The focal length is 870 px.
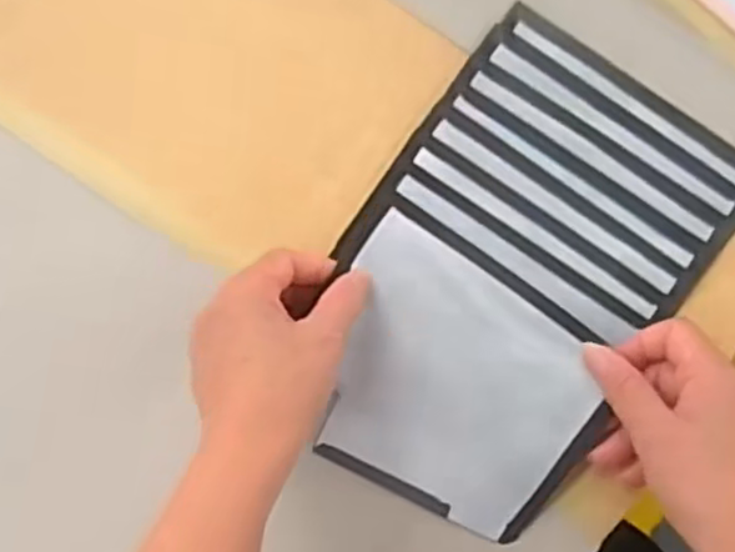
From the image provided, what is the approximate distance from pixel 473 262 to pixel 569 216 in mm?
59

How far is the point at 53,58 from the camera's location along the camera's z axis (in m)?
0.509

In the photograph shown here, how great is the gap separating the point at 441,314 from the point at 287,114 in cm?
14.8

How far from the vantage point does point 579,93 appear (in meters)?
0.472

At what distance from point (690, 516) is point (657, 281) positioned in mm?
130

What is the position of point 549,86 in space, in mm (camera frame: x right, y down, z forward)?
(101, -105, 473)

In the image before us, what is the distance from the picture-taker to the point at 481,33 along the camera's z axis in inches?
19.06

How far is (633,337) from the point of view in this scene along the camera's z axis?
1.486ft

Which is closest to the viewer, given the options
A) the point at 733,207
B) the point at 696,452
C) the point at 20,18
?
the point at 696,452

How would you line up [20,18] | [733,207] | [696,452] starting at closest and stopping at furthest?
1. [696,452]
2. [733,207]
3. [20,18]

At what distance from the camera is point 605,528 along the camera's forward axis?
18.31 inches

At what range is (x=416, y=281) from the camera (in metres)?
0.478

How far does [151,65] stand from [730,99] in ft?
1.075

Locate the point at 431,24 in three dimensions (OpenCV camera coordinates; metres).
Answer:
(0.036, -0.143, 0.490)

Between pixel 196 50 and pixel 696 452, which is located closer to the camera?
pixel 696 452

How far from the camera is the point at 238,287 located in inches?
17.03

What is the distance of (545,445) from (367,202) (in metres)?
0.166

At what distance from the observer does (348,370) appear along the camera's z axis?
480mm

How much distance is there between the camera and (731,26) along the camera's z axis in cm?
46.0

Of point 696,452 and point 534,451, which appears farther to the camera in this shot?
point 534,451

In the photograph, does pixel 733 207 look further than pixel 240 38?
No

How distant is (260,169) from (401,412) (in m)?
0.163

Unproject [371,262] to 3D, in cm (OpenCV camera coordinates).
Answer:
(0.2, -0.7, 48.0)
